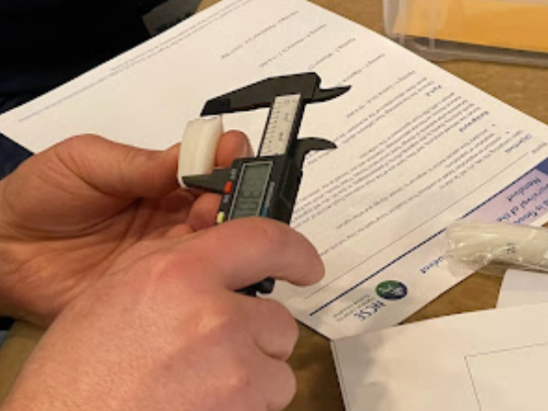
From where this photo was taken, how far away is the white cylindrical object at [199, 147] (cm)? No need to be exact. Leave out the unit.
72

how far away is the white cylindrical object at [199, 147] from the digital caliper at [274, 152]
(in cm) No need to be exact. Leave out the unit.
5

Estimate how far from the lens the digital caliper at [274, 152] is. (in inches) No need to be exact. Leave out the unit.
27

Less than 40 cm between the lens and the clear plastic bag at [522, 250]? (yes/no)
No.

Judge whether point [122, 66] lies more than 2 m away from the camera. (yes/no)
No.

